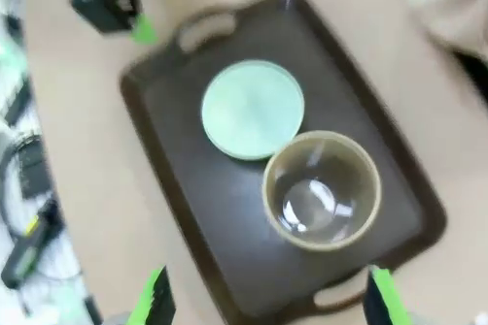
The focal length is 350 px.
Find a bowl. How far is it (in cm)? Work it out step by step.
Location: (253, 110)
Opposite edges: (215, 146), (289, 71)
Size in the image = √((289 - 215)² + (146 - 71)²) = 105 px
True size ≈ 11.6 cm
Depth = focal length × true size / size in the image = 350 × 11.6 / 105 = 38.7 cm
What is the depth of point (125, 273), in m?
0.42
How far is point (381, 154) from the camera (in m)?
0.42
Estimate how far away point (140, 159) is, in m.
0.44
